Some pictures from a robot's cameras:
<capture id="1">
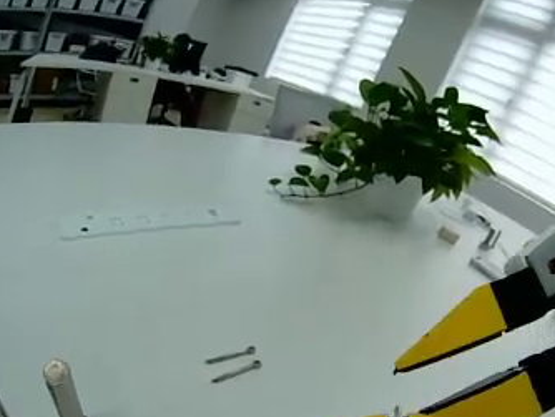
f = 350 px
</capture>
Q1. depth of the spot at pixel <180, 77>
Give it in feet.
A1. 10.0

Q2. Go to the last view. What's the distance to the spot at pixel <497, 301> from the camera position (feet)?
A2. 0.4

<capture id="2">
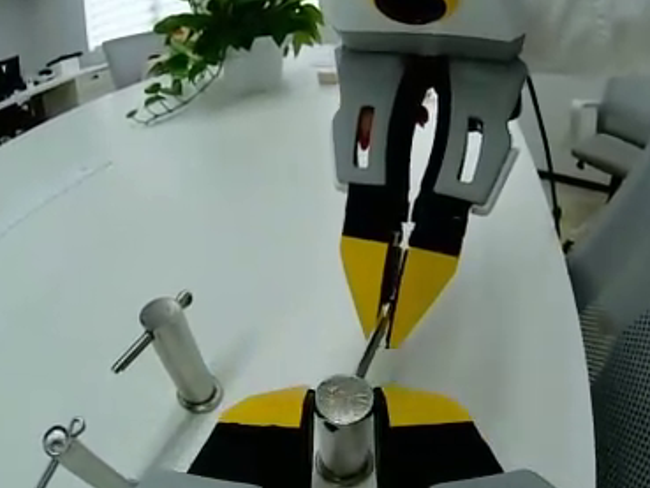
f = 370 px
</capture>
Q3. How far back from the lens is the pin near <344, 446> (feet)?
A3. 0.4

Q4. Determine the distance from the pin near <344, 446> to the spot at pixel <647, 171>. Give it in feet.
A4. 0.9

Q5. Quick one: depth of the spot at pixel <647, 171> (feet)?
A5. 0.6

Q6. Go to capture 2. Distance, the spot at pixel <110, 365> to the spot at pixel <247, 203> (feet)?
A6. 0.7

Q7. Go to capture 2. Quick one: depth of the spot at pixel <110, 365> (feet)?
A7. 0.6

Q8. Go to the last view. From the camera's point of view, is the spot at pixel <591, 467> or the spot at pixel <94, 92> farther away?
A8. spot at pixel <94, 92>

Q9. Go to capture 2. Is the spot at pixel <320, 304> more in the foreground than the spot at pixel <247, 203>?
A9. Yes

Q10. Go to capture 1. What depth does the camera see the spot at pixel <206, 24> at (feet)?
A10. 16.0

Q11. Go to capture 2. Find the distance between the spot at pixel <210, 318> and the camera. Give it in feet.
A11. 0.8

